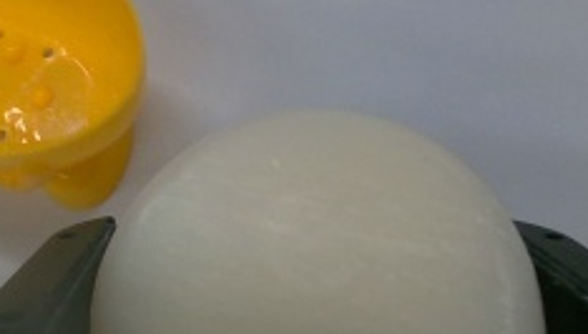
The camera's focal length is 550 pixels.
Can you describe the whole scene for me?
A smooth, rounded, off-white object fills the lower middle of the view, with dark gripper fingers on either side of it. A glossy yellow item with small holes, partly cut off, is in the upper left. The surface behind them is plain and pale.
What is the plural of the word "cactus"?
Cacti or cactuses
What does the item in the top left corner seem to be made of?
It seems to be made of shiny plastic.
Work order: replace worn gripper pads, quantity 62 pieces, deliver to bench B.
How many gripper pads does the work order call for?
62 pieces
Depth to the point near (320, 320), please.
About 70 mm.
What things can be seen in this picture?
A rounded off-white object, a yellow bowl-like item, dark gripper fingers
